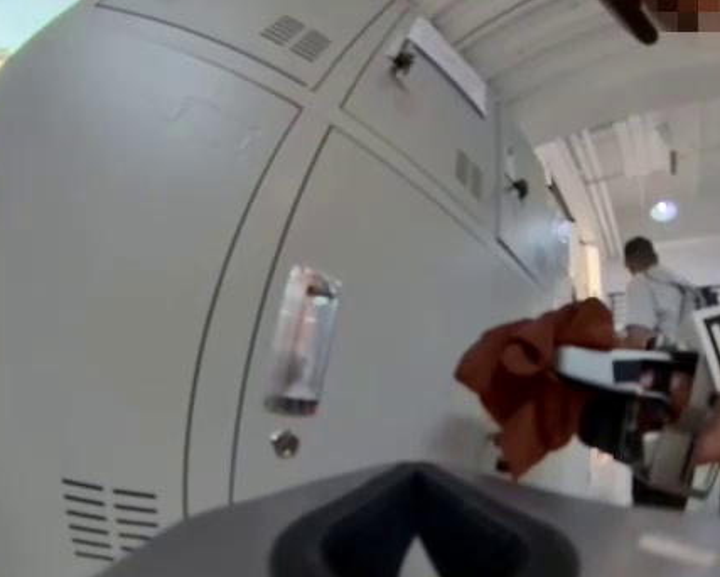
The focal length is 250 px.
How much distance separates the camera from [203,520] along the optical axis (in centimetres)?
13.0

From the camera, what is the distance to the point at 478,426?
288 mm

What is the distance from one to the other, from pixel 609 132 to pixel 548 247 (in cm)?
519.3

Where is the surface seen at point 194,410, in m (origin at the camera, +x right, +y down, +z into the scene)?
(-0.110, 0.073, 0.143)

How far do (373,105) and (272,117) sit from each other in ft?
0.424

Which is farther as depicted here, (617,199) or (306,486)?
(617,199)

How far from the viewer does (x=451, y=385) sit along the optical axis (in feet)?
0.889

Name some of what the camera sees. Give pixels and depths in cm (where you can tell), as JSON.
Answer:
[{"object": "door", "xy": [91, 296]}, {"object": "handle", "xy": [304, 339], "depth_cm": 19.3}, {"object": "cloth", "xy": [530, 378]}]

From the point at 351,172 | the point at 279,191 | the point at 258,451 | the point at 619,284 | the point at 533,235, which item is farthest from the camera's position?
the point at 619,284

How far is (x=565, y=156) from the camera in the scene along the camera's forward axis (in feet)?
12.107

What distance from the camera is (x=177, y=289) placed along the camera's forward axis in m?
0.154

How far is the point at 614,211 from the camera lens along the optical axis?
4.196 metres

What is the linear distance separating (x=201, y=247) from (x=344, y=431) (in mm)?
175

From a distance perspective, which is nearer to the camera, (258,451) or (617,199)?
(258,451)

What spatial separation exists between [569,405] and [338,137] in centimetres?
32.3

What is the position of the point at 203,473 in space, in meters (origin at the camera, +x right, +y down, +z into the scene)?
(-0.111, 0.115, 0.133)

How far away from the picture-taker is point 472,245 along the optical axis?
1.112 ft

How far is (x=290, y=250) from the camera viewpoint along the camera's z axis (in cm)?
20.1
